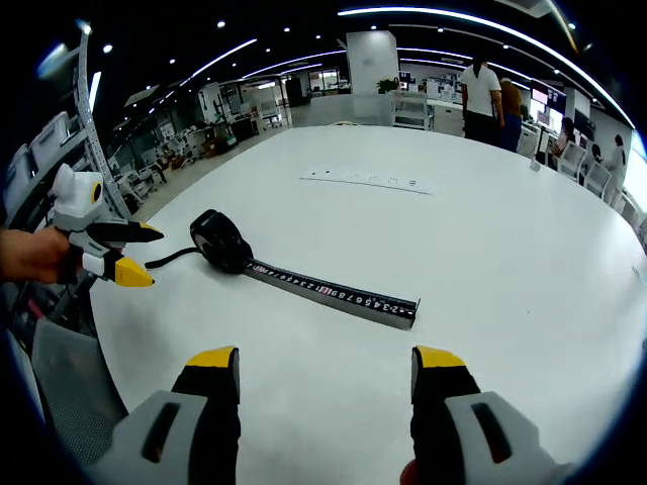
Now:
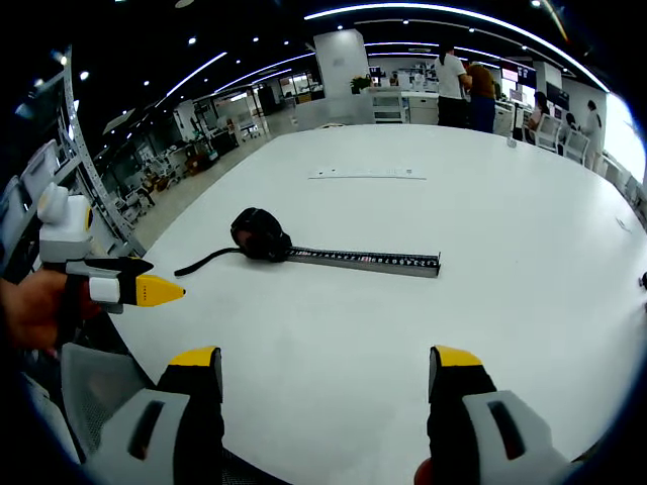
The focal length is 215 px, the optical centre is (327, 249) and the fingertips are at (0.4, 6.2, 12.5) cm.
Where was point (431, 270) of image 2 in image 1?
[404, 320]
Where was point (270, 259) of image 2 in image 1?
[224, 269]
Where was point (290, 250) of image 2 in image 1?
[248, 262]
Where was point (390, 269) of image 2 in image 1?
[354, 309]
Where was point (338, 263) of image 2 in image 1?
[295, 288]
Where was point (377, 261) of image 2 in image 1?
[338, 295]
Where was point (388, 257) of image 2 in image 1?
[353, 293]
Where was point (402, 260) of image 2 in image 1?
[370, 300]
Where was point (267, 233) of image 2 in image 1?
[220, 241]
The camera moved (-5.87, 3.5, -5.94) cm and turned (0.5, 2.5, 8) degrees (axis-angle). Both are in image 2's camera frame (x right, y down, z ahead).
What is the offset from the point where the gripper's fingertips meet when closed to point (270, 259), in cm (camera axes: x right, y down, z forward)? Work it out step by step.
Match in image 1: (224, 269)
Lens distortion: too large to triangulate
Depth ≈ 33.7 cm
Right of the camera ≈ -9.1 cm
Down from the camera ≈ 1.6 cm
From the fingertips = (right, down, depth) − fingertips = (-9.1, 1.6, 33.7) − (0.4, 6.2, 12.5) = (-9.5, -4.6, 21.2) cm
Would the fingertips close on that exact spot? no
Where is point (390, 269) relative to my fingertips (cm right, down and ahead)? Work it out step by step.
Match in image 1: (354, 309)
Lens distortion: small
Without the rotation = (354, 309) rotated by (-0.5, -2.5, -8) degrees = (353, 307)
Disparity in y = 307 − 269 = 38 px
Pixels from centre = 307 − 249 = 58 px
Depth = (focal length × move down − pixels from centre × move ahead) ÷ disparity = (215 × 3.5 − 58 × (-5.94)) ÷ 38 = (752.5 − (-344.52)) ÷ 38 = 1097.02 ÷ 38 = 28.9 cm
Right of the camera ≈ 8.8 cm
Down from the camera ≈ 2.8 cm
From the fingertips = (right, down, depth) − fingertips = (8.8, 2.8, 28.9) − (0.4, 6.2, 12.5) = (8.4, -3.4, 16.4) cm
Would the fingertips close on that exact spot? no
